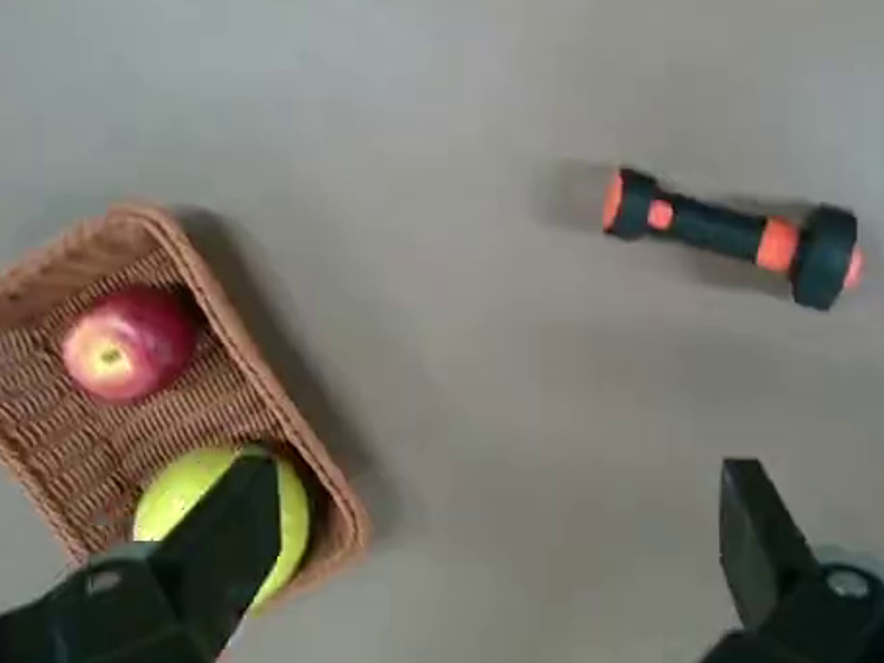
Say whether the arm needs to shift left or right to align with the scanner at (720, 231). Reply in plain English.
The lateral correction needed for the scanner at (720, 231) is to the right.

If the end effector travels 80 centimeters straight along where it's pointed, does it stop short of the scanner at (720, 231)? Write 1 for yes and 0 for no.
0

